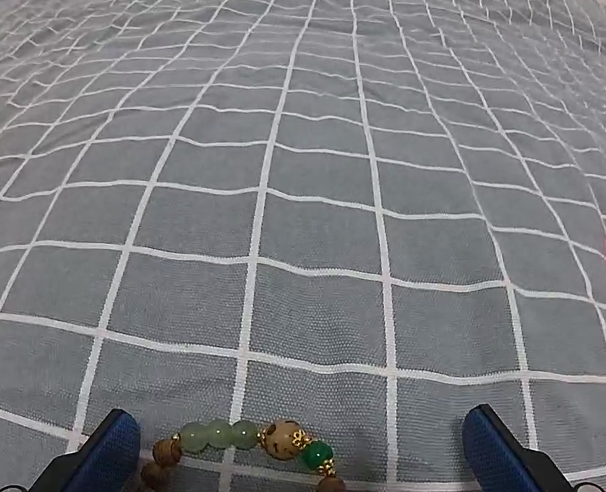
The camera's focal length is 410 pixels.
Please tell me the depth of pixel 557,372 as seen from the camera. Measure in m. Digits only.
0.120
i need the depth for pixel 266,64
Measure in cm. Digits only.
28.0
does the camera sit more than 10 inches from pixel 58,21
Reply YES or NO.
YES
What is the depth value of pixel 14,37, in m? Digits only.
0.398
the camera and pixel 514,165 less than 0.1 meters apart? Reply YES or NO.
NO
